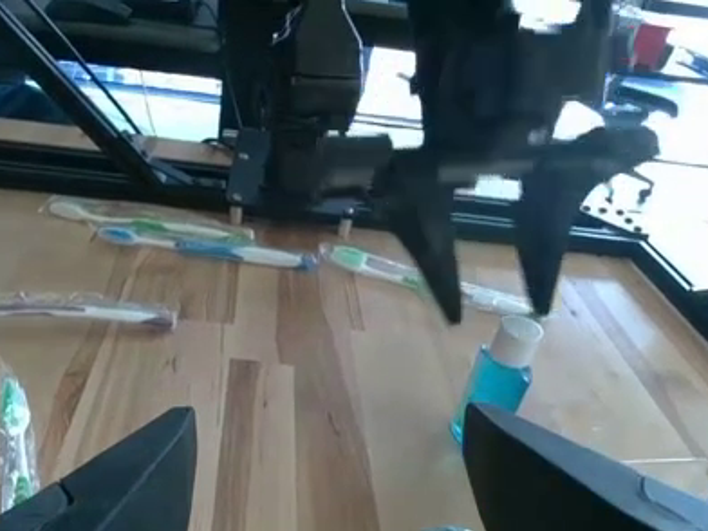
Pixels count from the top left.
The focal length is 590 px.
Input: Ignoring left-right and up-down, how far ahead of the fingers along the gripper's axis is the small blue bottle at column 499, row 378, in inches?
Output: Around 8 inches to go.
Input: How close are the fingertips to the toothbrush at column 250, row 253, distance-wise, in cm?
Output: My estimate: 42 centimetres.
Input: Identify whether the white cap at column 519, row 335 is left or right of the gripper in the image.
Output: I'd say right.
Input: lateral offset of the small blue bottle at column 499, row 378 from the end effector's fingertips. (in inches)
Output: 4 inches to the right to line up with the small blue bottle at column 499, row 378.
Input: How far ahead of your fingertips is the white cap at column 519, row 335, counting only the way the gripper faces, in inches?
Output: Something like 8 inches.
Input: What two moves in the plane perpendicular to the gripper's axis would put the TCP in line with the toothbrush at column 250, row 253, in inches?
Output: The in-plane displacement from the gripper axis to the toothbrush at column 250, row 253 amounts to 2 inches to the left and 3 inches down.
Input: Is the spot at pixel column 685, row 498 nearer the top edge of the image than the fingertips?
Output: No.
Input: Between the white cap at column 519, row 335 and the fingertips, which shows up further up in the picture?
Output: In the picture, the white cap at column 519, row 335 appears further up.
